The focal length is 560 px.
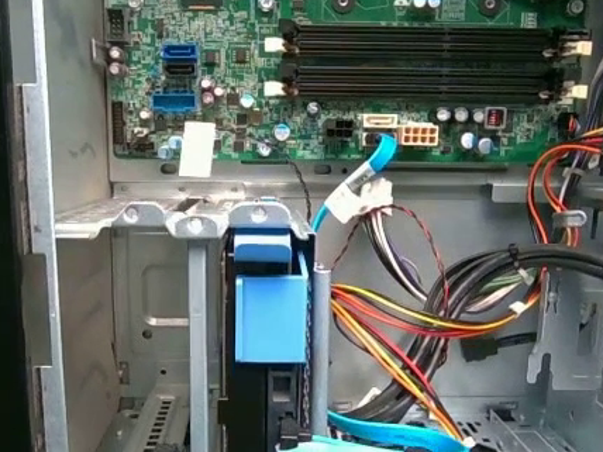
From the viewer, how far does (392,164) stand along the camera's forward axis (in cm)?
30.9

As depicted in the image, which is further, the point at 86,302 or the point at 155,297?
the point at 155,297

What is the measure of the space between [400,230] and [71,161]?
17.9 centimetres

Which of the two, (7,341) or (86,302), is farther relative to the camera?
(86,302)

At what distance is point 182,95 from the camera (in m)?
0.28

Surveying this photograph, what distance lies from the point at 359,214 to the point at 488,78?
94 mm

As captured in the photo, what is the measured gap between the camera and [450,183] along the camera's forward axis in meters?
0.31

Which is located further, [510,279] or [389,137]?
[510,279]

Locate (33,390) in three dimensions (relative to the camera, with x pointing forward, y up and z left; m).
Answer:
(0.146, -0.045, 0.074)

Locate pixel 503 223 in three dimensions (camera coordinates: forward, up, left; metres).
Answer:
(0.323, 0.001, -0.113)

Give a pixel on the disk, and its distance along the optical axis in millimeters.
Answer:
[268,386], 169 millimeters

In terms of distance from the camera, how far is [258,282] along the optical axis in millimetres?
160

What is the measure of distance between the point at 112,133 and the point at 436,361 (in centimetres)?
19.8

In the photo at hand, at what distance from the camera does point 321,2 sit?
0.29 meters

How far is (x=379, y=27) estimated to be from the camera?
28.6 cm

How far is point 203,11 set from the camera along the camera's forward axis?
282mm

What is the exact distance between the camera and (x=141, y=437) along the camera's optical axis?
0.26m

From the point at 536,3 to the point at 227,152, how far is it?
0.572ft
